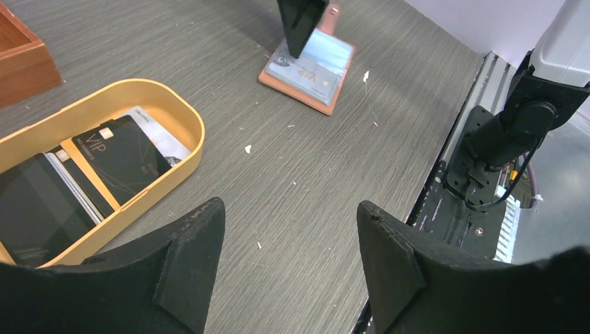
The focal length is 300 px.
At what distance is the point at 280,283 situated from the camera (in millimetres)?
273

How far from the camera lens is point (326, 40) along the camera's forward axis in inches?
17.67

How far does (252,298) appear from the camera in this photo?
0.260 m

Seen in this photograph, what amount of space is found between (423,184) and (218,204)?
0.320m

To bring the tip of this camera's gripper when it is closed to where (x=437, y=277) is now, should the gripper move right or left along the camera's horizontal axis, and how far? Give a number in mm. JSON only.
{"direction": "right", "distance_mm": 33}

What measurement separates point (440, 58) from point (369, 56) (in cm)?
16.1

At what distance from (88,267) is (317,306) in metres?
0.245

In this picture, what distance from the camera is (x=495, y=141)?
39.0 cm

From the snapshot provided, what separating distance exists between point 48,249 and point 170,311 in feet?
0.648

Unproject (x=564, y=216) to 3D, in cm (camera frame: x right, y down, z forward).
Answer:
(39.8, 6.9, 43.9)

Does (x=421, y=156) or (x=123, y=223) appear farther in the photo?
(x=421, y=156)

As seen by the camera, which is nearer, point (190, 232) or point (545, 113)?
point (190, 232)

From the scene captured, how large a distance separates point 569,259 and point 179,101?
29.7 centimetres

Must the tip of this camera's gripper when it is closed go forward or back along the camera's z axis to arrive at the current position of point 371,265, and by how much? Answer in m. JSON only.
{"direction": "back", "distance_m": 0.031}

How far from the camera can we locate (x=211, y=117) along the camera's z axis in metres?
0.336

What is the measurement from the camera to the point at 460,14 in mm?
600

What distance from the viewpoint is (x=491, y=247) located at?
0.362 metres

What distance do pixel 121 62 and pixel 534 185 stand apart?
1.905 feet

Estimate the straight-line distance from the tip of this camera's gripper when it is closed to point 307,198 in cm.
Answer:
17.6

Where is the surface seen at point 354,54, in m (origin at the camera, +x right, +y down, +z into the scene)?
(0.094, -0.180, 0.473)

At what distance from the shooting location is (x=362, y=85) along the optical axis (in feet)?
1.451

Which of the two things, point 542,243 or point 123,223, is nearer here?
point 123,223

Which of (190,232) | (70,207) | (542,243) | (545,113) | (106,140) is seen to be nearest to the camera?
(190,232)

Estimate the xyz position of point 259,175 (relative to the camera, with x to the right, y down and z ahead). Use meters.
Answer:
(-0.037, 0.007, 0.319)

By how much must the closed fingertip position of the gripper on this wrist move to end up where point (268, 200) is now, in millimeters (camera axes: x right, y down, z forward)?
(-25, 15, 159)

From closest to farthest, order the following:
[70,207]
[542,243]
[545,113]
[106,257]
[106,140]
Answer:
[106,257]
[70,207]
[106,140]
[545,113]
[542,243]

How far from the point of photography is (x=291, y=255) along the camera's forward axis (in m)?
0.289
